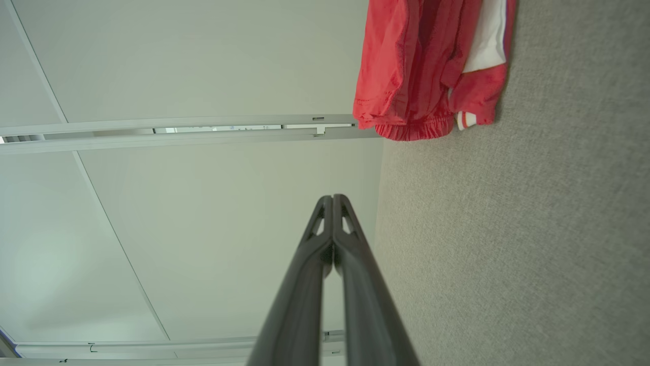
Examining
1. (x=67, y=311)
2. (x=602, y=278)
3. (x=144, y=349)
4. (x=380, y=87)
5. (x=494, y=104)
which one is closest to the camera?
(x=602, y=278)

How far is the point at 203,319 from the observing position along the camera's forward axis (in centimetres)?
106.7

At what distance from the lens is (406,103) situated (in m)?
0.19

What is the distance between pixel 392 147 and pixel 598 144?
0.30m

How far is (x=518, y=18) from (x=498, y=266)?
0.17m

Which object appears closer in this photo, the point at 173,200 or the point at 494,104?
the point at 494,104

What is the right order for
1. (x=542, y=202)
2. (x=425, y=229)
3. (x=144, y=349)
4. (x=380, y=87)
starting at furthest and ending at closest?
(x=144, y=349), (x=425, y=229), (x=380, y=87), (x=542, y=202)

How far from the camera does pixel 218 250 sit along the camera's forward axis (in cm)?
91.4

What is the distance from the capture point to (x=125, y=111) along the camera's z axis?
0.68 metres

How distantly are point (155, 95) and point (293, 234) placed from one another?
605 mm

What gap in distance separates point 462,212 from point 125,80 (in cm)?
82.6

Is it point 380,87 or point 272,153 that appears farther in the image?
point 272,153

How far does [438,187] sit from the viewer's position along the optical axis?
258mm

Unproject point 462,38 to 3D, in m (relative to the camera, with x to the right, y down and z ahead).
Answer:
(0.101, -0.104, 0.179)

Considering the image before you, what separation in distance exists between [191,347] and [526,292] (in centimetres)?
138.3

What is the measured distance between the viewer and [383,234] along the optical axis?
1.574 ft

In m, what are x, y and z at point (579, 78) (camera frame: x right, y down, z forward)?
(0.132, -0.054, 0.123)

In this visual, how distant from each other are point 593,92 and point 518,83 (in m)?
0.05

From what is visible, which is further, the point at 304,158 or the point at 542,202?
the point at 304,158

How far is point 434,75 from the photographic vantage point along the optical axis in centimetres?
19.4

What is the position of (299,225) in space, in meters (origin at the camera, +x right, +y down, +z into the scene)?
(-0.090, 0.158, 0.911)

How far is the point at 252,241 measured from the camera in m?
0.92

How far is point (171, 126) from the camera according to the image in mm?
695
